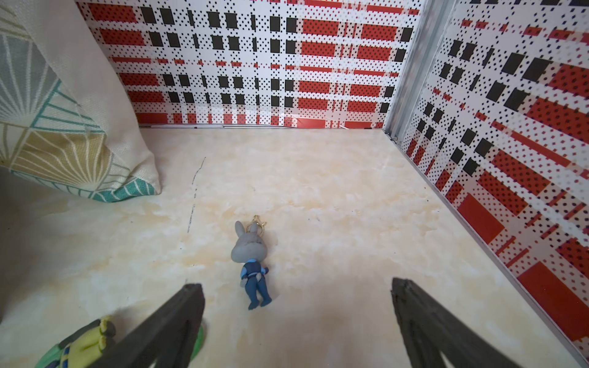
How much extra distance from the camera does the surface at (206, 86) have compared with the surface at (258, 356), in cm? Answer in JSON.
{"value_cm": 28.9}
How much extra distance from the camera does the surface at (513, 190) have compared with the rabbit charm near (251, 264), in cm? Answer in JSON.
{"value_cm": 8.2}
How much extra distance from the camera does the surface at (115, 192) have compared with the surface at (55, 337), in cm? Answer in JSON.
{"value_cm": 9.7}
